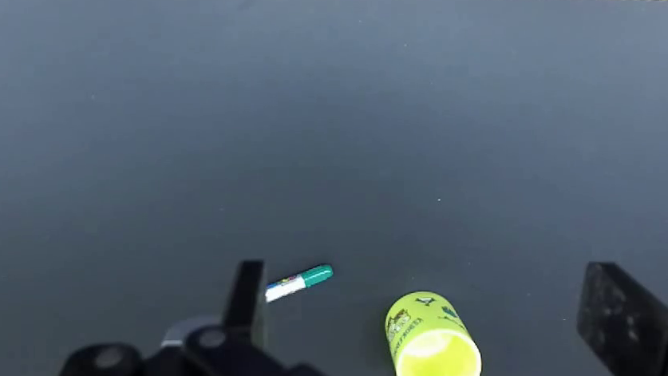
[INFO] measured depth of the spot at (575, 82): 0.620 metres.
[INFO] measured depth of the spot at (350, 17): 0.593 metres.
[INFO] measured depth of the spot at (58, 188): 0.621 metres.
